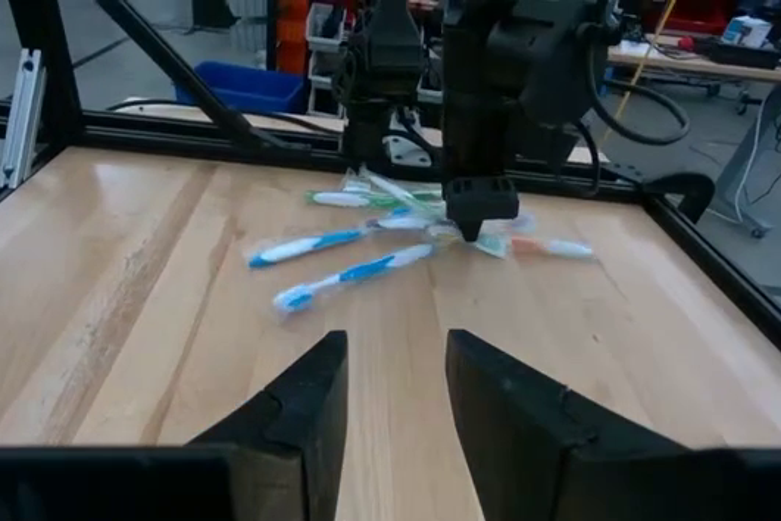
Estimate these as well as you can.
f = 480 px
Counting only the direction the gripper points, the toothbrush at pixel (293, 300) is ahead of the jaw tips by 25.8 centimeters.
To center on the toothbrush at pixel (293, 300), the arm must translate left.
